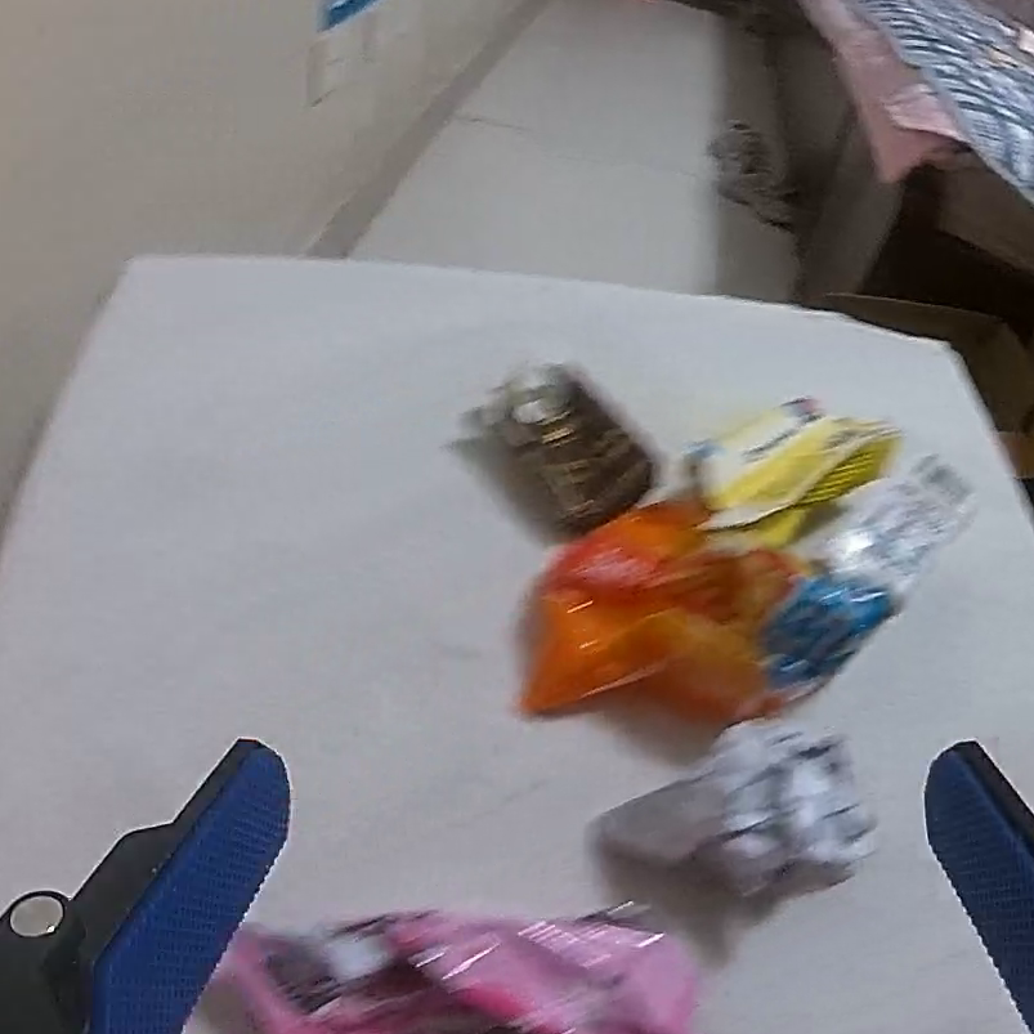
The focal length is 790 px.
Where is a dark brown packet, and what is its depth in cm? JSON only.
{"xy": [564, 446], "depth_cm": 35.6}
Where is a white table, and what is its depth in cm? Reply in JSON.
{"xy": [249, 568], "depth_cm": 30.2}
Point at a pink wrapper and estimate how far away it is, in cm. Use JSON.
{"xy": [480, 993], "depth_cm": 19.9}
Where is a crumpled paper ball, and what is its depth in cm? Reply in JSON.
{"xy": [744, 813], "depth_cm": 24.4}
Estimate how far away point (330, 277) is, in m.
0.411
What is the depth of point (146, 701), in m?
0.258
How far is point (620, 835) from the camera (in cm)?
26.9
